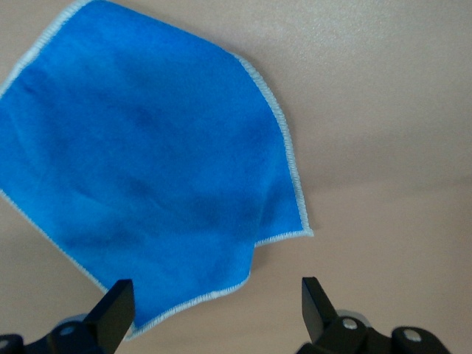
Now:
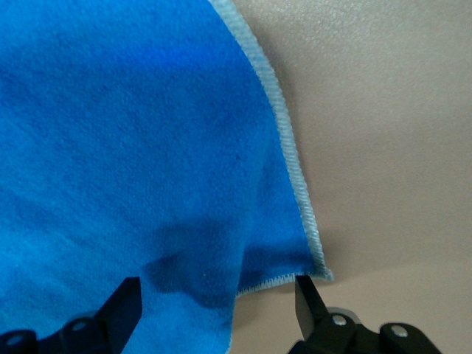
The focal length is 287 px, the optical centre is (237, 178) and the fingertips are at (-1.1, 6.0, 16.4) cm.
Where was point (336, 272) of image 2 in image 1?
[315, 230]
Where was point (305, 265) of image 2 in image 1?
[297, 226]
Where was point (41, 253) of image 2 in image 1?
[138, 212]
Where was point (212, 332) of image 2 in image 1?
[240, 262]
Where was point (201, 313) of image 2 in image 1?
[234, 251]
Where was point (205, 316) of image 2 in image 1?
[236, 252]
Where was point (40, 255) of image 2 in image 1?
[137, 213]
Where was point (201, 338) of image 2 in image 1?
[234, 266]
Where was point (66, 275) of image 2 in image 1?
[150, 228]
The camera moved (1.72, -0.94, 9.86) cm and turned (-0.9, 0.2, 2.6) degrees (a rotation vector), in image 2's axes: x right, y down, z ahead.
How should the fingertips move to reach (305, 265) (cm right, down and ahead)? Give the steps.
Same point in image 1: (297, 226)
Lens distortion: small
Corrected for the turn = (297, 226) rotated by (0.9, -0.2, -2.6) degrees = (298, 219)
Parallax in y = 219 - 265 = -46 px
Pixels from centre = 219 - 178 = 41 px
Depth = (focal length * move down - pixels from centre * move ahead) / parallax = (287 * (-0.94) - 41 * 9.86) / (-46) = (-269.78 - 404.26) / (-46) = -674.04 / (-46) = 14.7 cm
Right of the camera = (x - centre x) * depth / focal length = (305 - 237) * 14.7 / 287 = 3.5 cm
Down from the camera = (y - centre y) * depth / focal length = (265 - 178) * 14.7 / 287 = 4.5 cm
From the fingertips = (right, down, depth) - fingertips = (3.5, 4.5, 14.7) - (-1.1, 6.0, 16.4) = (4.6, -1.5, -1.7) cm
Between the fingers? maybe
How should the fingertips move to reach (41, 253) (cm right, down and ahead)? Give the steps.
Same point in image 1: (138, 212)
Lens distortion: small
Corrected for the turn = (138, 212) rotated by (0.9, -0.2, -2.6) degrees = (139, 212)
Parallax in x = 139 - 41 = 98 px
Pixels from centre = 139 - 237 = -98 px
Depth = (focal length * move right - pixels from centre * move ahead) / parallax = (287 * 1.72 - (-98) * 9.86) / 98 = (493.64 - (-966.28)) / 98 = 1459.92 / 98 = 14.9 cm
Right of the camera ~ -10.3 cm
Down from the camera ~ 4.0 cm
From the fingertips = (right, down, depth) - fingertips = (-10.3, 4.0, 14.9) - (-1.1, 6.0, 16.4) = (-9.2, -2.0, -1.5) cm
Between the fingers? no
